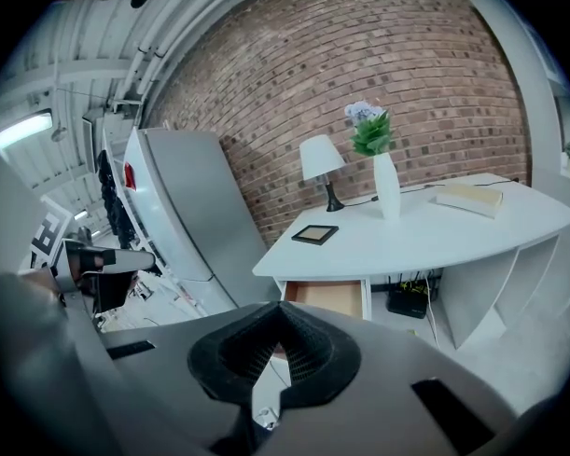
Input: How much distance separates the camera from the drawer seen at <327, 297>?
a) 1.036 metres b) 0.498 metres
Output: b) 0.498 metres
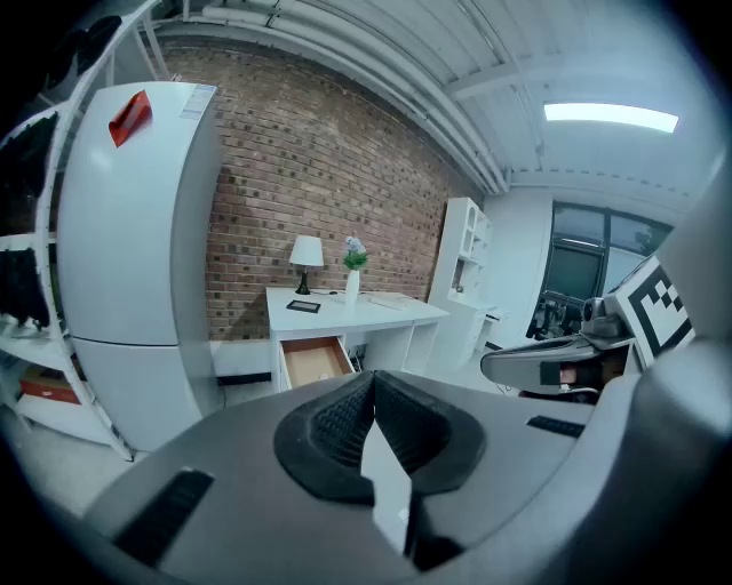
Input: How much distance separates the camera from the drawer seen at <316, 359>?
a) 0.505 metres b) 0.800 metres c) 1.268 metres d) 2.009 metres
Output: b) 0.800 metres
